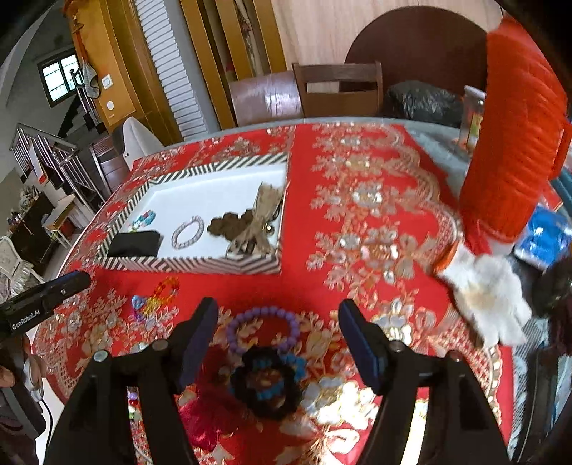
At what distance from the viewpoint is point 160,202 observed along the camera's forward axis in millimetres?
415

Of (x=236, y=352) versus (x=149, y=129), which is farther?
(x=149, y=129)

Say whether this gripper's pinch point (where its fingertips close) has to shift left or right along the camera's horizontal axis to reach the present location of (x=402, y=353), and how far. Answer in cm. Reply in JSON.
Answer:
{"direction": "right", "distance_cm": 4.7}

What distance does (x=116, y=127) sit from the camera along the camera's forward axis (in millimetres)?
817

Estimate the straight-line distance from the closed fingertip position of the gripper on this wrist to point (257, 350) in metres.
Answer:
0.080

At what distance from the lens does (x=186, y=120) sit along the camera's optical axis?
107.5 cm

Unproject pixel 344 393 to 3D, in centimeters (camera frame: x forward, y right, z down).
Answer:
(15.5, 6.1, 13.2)

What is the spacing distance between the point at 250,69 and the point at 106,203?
0.896 metres

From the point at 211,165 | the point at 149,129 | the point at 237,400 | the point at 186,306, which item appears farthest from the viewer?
the point at 149,129

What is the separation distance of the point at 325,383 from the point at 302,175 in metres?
0.326

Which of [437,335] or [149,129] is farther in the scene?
[149,129]

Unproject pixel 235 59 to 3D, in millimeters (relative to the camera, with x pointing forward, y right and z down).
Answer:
(776, -201, -910)

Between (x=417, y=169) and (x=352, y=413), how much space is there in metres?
0.403

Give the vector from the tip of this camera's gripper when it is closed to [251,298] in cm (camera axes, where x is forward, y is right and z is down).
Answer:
(11.0, -2.9, 2.3)

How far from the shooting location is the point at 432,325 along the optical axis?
0.172 m

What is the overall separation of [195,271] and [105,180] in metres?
1.271

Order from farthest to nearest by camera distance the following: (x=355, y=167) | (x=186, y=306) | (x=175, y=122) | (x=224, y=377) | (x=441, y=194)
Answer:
1. (x=175, y=122)
2. (x=355, y=167)
3. (x=441, y=194)
4. (x=186, y=306)
5. (x=224, y=377)

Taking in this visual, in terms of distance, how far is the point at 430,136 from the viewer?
432 mm

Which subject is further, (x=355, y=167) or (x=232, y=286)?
(x=355, y=167)

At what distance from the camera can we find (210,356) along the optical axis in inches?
7.87

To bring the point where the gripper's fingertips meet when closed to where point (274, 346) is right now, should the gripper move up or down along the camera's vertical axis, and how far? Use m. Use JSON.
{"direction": "down", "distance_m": 0.063}

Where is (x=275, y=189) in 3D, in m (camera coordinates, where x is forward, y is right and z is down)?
(0.290, -0.001, -0.075)

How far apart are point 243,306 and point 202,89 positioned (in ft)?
4.311

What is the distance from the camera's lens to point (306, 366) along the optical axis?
7.04 inches

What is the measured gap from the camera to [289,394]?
0.512 ft

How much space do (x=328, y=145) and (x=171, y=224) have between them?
1.192ft

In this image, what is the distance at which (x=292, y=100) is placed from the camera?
85.7 centimetres
